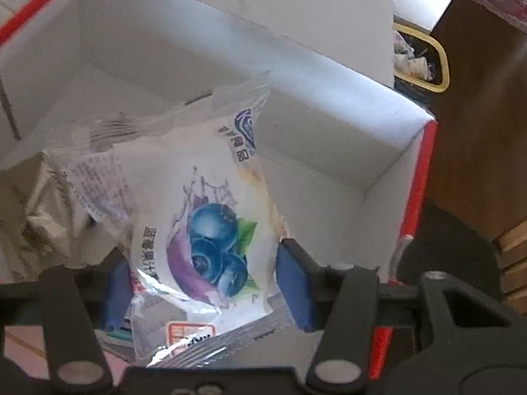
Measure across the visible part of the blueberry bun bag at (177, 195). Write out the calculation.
Actual size ≈ 7.3 cm
Opposite edges: (156, 117), (215, 336)
Apparent size = √((215 - 156)² + (336 - 117)²) = 227 px
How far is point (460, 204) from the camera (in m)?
1.299
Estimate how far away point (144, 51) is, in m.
0.334
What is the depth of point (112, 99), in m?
0.358
